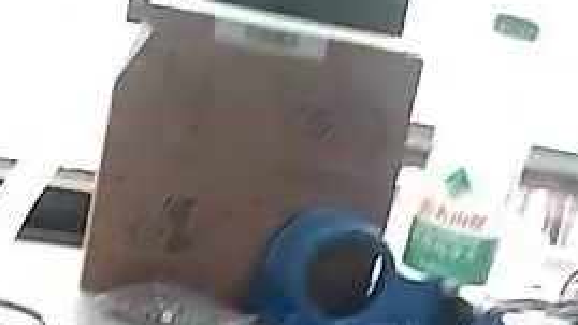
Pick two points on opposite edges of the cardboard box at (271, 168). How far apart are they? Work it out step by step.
Actual size ≈ 20.0 cm
Opposite edges: (106, 136), (392, 193)
Apparent size = √((392 − 106)² + (193 − 136)²) = 292 px
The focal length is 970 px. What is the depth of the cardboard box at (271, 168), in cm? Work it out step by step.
Distance from the camera = focal length × actual size ÷ apparent size = 970 × 20.0 ÷ 292 = 66.4 cm
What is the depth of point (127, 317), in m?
0.595
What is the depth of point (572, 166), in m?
1.018
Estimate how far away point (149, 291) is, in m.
0.633
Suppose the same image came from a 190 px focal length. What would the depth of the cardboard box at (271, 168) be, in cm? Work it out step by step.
Distance from the camera = focal length × actual size ÷ apparent size = 190 × 20.0 ÷ 292 = 13.0 cm
